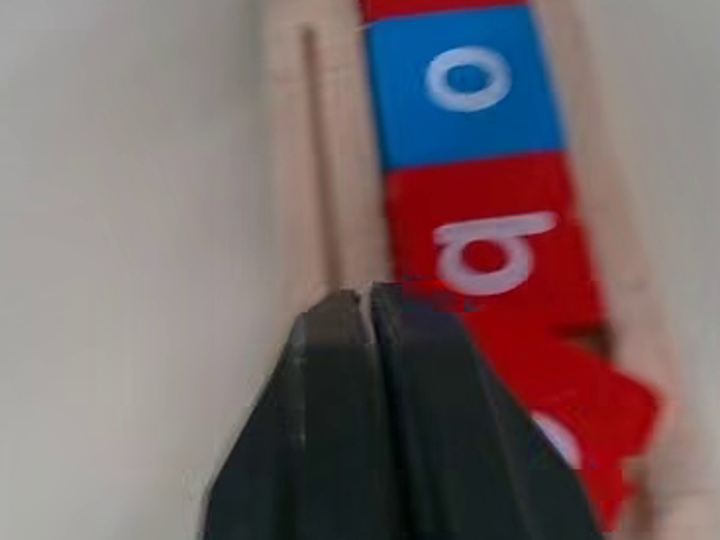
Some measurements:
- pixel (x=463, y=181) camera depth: 12.3 centimetres
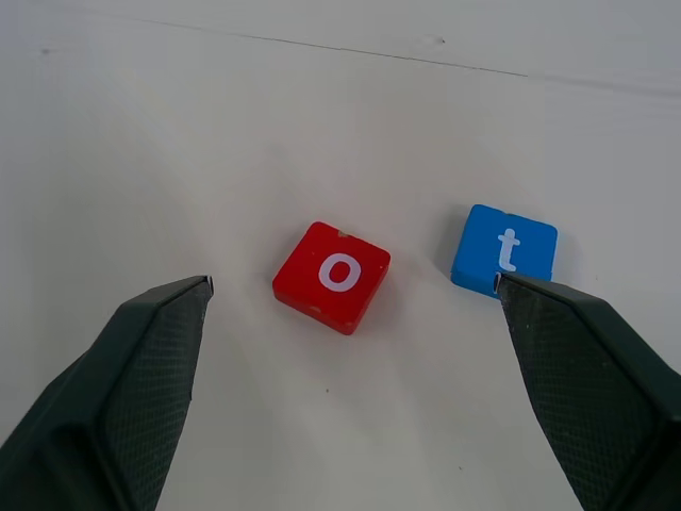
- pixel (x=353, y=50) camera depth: 24.1 centimetres
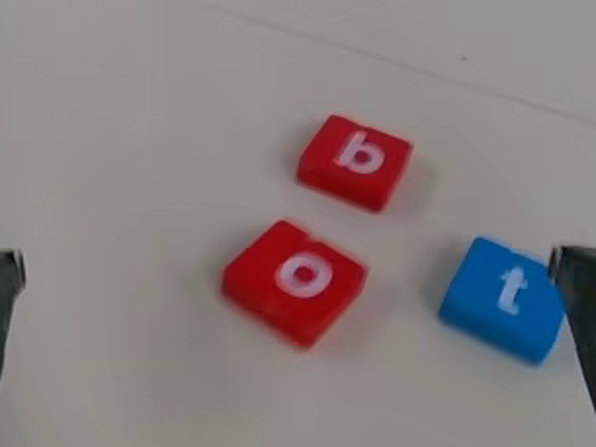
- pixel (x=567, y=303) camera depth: 10.3 centimetres
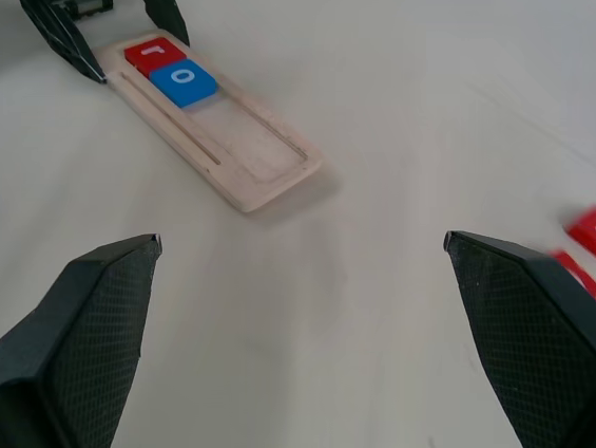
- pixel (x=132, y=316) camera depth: 8.3 centimetres
